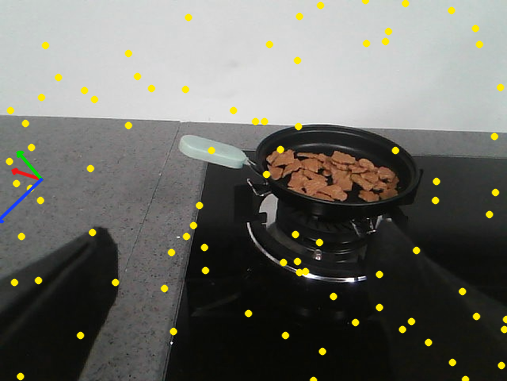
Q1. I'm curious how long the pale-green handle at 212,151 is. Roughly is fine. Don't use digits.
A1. Seven centimetres

